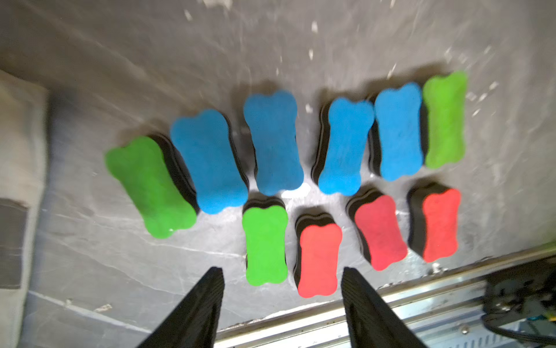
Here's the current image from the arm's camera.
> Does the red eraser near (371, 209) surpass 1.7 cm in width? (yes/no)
Yes.
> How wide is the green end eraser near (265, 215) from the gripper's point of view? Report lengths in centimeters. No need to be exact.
3
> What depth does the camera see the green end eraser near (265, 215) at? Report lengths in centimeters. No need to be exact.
16
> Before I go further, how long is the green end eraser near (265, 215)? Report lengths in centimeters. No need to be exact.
7
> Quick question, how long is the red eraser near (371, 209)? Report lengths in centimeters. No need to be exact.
7
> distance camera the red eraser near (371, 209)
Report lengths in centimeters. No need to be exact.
17
